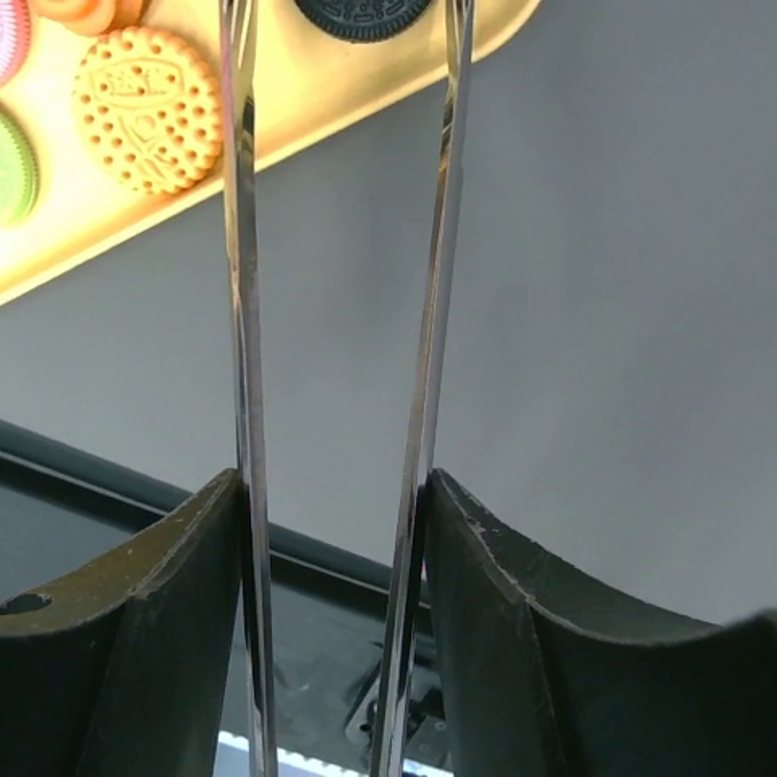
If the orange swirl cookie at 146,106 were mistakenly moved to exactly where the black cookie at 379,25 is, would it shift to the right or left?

right

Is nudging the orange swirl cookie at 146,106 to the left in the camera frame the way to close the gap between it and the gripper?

no

